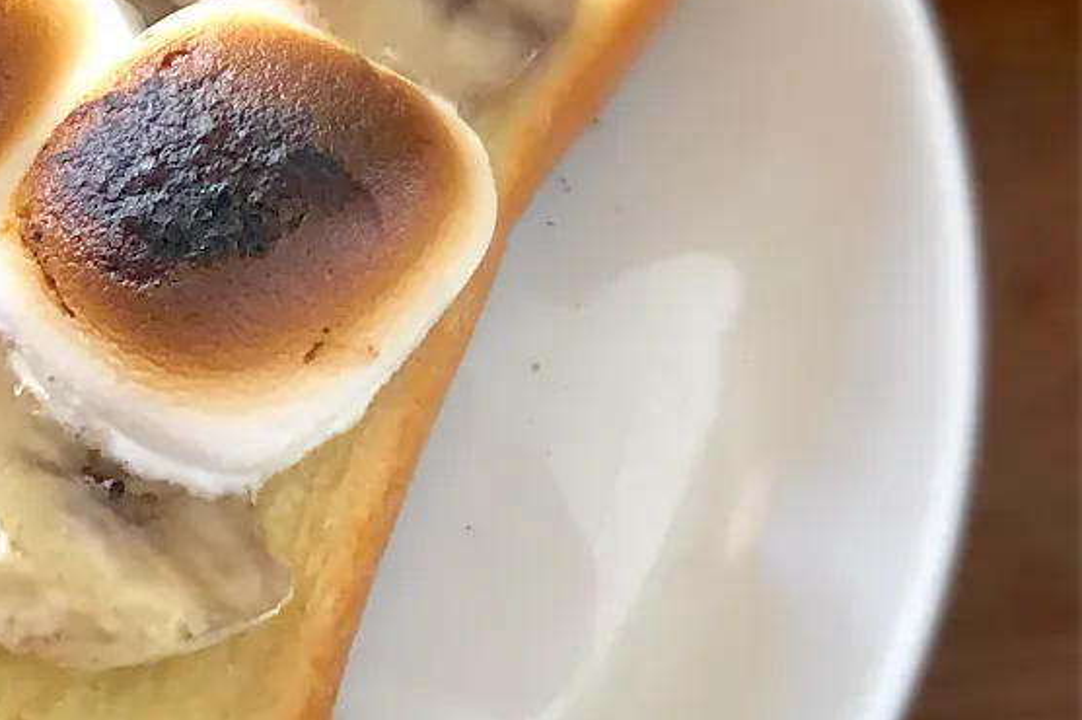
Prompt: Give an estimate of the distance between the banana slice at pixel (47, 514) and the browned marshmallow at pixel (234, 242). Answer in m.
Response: 0.028 metres

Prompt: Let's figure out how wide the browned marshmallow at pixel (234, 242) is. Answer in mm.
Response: 43 millimetres

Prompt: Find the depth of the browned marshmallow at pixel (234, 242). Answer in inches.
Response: 11.7 inches

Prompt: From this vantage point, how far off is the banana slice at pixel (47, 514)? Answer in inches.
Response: 11.5 inches

